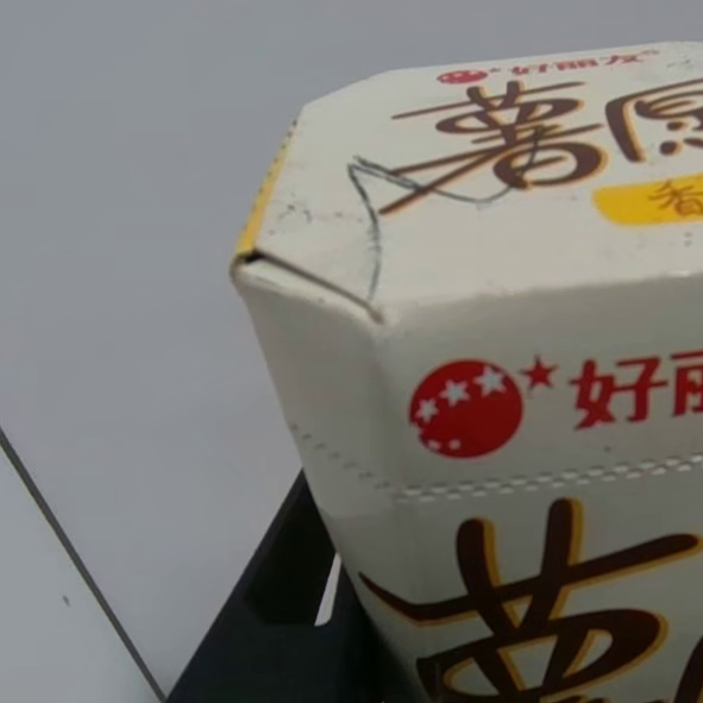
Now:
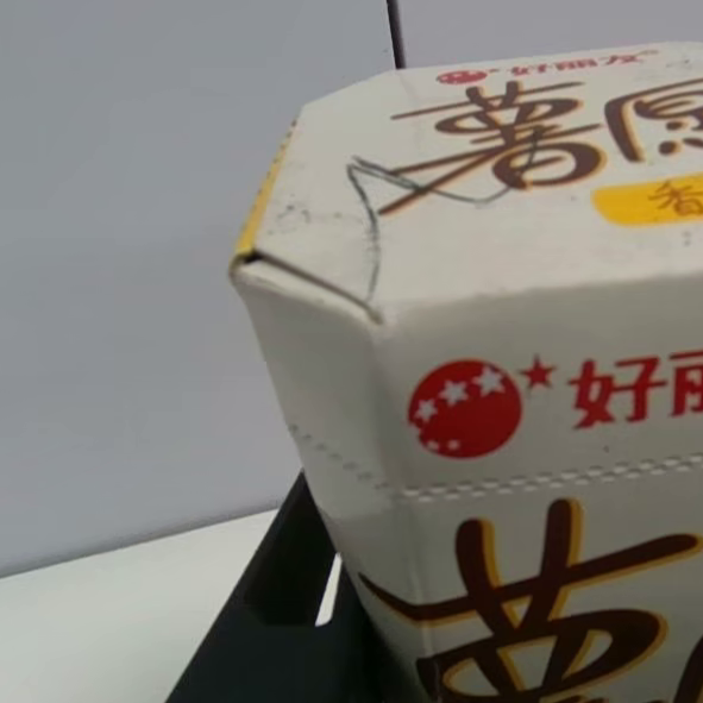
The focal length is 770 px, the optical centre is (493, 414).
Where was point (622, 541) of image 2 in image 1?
on the gripper
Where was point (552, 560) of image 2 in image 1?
on the gripper
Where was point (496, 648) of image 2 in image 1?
on the gripper
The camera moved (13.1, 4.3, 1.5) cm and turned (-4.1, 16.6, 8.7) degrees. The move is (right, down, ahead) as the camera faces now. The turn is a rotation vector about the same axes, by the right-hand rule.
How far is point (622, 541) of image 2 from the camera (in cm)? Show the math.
In image 1: it moves with the camera, so can't triangulate
Estimated depth ≈ 7.3 cm
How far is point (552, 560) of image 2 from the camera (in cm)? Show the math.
In image 1: it moves with the camera, so can't triangulate
Estimated depth ≈ 7.3 cm
